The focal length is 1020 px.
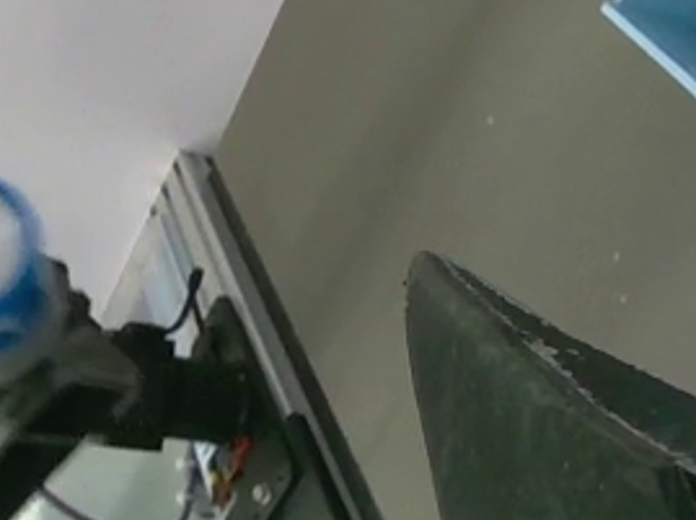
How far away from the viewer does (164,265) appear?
986mm

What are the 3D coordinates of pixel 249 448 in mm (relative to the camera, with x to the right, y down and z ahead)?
(-75, 139, 772)

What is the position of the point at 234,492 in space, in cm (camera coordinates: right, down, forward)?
(-8.8, 17.5, 78.7)

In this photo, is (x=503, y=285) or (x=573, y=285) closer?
(x=573, y=285)

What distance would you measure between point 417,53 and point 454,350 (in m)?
0.58

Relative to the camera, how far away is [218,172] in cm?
95.5

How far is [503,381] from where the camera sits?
0.362 ft

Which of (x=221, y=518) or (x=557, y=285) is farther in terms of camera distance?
(x=221, y=518)

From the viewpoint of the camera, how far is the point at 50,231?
3.347ft

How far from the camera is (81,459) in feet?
3.65

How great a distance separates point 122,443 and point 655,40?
476 millimetres

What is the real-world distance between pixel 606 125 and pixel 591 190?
3.4 cm

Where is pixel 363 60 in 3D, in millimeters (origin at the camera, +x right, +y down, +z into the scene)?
(11, -147, 750)

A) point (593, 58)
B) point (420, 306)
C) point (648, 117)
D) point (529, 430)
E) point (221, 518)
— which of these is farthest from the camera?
point (221, 518)

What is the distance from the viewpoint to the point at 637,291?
1.661 feet

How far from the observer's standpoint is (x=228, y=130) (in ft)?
3.07

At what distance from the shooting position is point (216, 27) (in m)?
0.94

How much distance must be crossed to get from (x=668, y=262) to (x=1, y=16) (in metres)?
0.62

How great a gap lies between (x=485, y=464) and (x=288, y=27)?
2.567ft

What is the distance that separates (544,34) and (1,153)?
1.876 feet

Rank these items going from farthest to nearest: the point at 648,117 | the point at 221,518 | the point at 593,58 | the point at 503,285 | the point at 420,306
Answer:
the point at 221,518
the point at 503,285
the point at 593,58
the point at 648,117
the point at 420,306

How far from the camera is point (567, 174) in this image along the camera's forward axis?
0.56 metres
